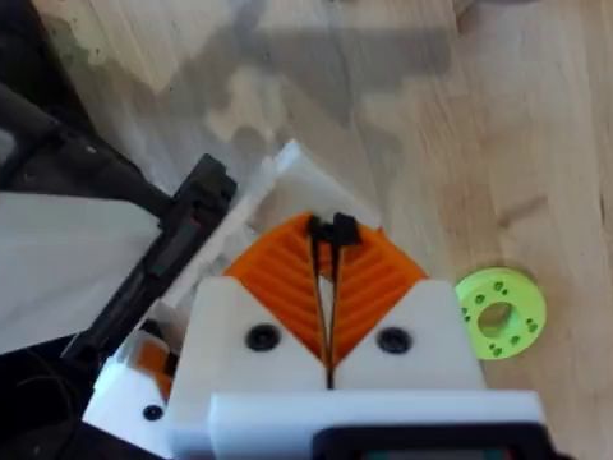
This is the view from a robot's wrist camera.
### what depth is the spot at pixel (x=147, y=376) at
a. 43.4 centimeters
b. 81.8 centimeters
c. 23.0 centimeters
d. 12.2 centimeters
c

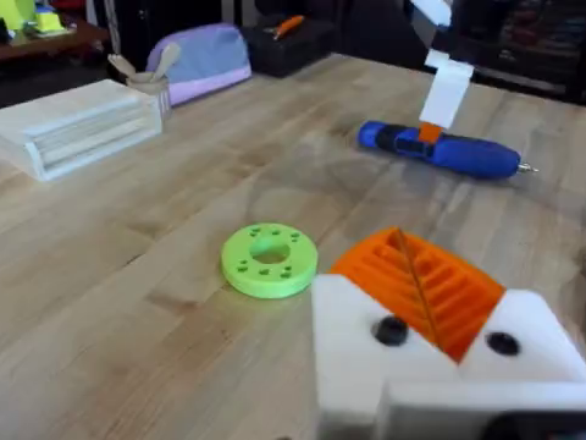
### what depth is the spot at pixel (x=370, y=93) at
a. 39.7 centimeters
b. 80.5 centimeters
b

